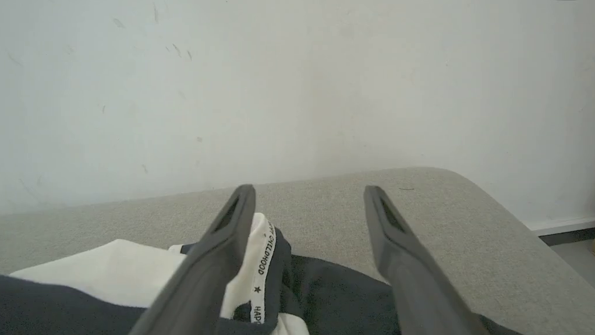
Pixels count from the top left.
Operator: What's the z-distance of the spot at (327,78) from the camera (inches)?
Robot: 19.7 in
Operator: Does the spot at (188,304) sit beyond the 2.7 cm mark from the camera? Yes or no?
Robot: Yes
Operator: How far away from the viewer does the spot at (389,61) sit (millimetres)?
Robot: 489 mm
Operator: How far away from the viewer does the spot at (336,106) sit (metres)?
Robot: 0.530 m
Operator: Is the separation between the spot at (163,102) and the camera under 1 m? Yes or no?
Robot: Yes
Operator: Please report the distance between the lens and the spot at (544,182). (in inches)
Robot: 25.0 in
